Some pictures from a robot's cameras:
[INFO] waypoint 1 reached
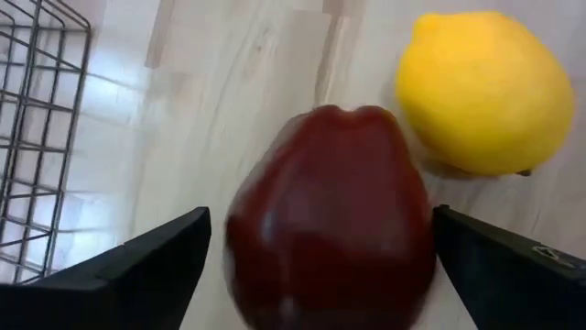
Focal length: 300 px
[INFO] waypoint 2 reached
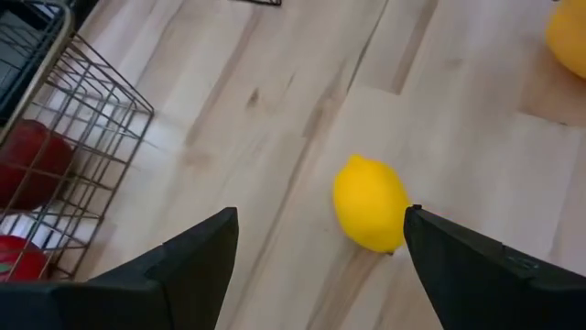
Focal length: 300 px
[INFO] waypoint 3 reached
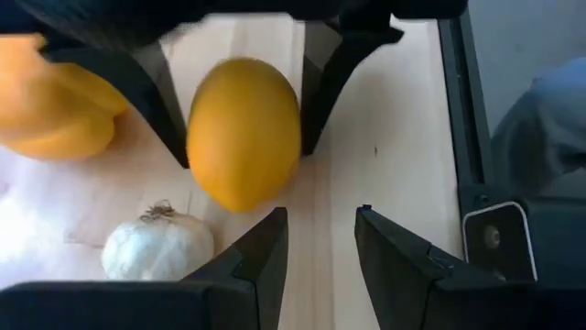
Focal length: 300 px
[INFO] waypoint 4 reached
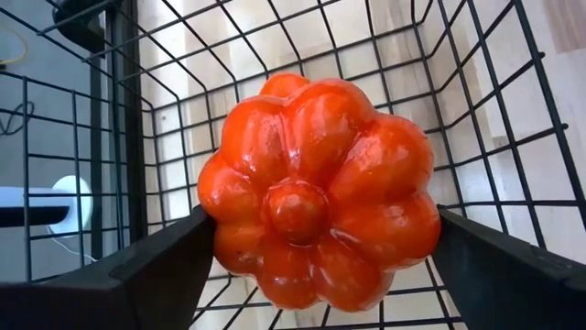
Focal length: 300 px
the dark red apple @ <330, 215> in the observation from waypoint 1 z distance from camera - 9.2 cm
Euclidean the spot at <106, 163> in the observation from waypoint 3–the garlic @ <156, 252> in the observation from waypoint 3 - 10.0 cm
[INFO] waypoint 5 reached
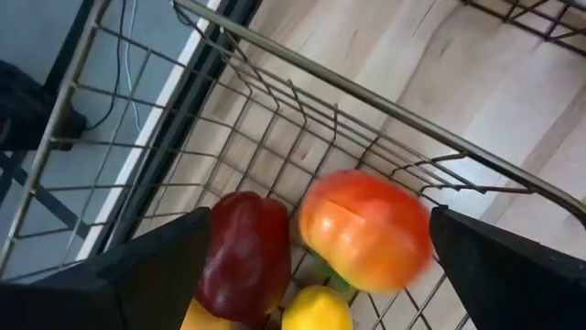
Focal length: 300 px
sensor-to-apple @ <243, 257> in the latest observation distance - 18.2 cm
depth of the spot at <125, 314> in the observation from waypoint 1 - 6.2 cm
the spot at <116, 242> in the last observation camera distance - 26.7 cm
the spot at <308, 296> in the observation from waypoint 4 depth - 9.2 cm
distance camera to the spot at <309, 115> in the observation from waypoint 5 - 22.6 cm
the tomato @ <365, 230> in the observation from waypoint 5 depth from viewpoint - 14.8 cm
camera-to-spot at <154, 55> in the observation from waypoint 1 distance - 18.9 cm
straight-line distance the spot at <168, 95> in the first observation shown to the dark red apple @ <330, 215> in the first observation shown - 14.2 cm
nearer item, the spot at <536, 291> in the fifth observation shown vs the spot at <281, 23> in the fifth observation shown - the spot at <536, 291> in the fifth observation shown
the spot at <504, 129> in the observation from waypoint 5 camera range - 20.8 cm
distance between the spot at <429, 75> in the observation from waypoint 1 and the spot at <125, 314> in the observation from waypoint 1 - 11.4 cm
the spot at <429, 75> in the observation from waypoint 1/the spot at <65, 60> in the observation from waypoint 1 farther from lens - the spot at <65, 60> in the observation from waypoint 1
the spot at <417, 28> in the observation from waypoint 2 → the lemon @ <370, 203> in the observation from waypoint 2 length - 18.2 cm
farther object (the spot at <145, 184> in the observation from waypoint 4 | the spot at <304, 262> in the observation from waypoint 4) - the spot at <145, 184> in the observation from waypoint 4
